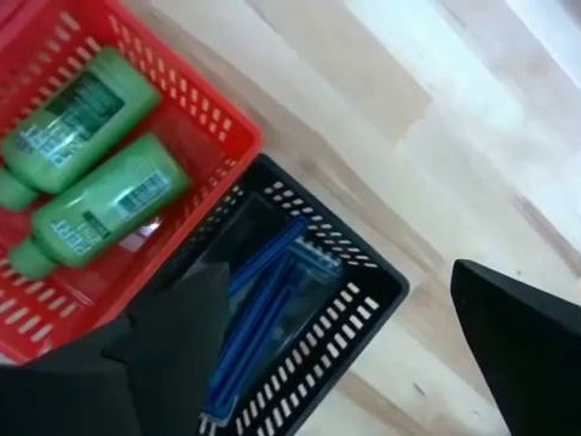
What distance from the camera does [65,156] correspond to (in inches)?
8.04

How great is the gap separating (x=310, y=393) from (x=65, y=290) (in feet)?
0.501

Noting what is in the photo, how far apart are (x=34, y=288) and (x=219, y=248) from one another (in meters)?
0.102

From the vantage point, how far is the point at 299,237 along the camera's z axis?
0.245 m

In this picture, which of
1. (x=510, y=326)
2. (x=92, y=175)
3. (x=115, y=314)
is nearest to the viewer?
(x=510, y=326)

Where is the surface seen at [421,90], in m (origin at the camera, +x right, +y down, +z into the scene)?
(0.089, -0.086, 0.261)

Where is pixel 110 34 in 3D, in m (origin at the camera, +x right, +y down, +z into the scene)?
(-0.090, -0.092, 0.202)

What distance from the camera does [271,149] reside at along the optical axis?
251 mm

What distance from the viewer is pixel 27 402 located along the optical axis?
0.040 m

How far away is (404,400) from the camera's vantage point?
0.275 m

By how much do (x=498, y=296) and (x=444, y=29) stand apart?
234 millimetres

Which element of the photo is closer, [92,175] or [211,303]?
[211,303]

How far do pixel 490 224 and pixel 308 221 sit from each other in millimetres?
144

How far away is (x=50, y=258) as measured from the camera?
0.704ft

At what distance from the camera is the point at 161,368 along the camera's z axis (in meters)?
0.066

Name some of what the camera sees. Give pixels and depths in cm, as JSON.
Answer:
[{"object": "dark basket", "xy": [339, 308], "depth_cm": 24.3}, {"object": "red basket", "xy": [230, 127], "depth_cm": 20.3}]

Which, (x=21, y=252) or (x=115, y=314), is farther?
(x=21, y=252)

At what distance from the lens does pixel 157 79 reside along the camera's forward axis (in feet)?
0.714
